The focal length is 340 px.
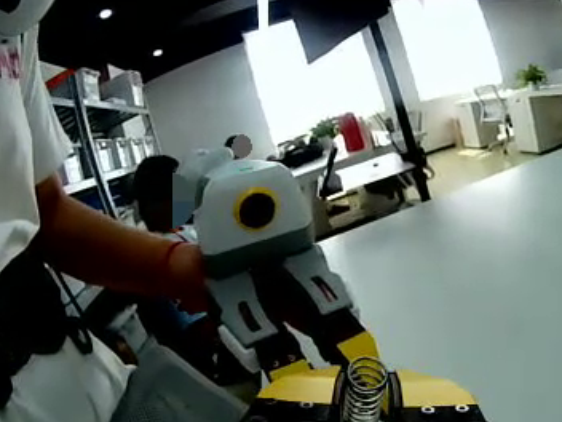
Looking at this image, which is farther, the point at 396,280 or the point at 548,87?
the point at 548,87

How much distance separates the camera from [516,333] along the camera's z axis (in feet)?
1.035

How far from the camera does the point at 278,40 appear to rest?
13.605 feet

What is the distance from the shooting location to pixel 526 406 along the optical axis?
222 mm

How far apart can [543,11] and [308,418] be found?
6.529 metres

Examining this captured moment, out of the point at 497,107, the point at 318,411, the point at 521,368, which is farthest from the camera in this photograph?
the point at 497,107

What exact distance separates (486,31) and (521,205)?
4.964 m

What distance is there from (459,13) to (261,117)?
334.2 cm

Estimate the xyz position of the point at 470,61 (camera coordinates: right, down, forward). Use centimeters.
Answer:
(268.6, -225.0, 407.1)

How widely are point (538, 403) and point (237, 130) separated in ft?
14.591

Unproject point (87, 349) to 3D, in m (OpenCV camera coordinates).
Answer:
(-0.169, 0.112, 0.234)

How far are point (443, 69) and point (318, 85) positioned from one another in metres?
1.843

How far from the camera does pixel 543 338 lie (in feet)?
0.932

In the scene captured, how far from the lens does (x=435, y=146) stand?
447.1 centimetres

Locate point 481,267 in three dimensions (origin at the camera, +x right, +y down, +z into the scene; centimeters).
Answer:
(32.3, 9.6, 47.8)

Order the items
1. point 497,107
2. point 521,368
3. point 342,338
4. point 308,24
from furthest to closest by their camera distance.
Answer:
point 497,107
point 308,24
point 521,368
point 342,338

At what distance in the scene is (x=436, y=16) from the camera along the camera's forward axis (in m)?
3.977

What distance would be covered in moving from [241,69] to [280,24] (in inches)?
31.36

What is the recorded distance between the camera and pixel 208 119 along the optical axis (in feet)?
14.428

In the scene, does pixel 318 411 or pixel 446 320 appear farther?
pixel 446 320

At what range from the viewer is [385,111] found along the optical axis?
423.6cm

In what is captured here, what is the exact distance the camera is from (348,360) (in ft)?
0.521

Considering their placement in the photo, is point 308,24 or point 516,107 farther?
point 516,107
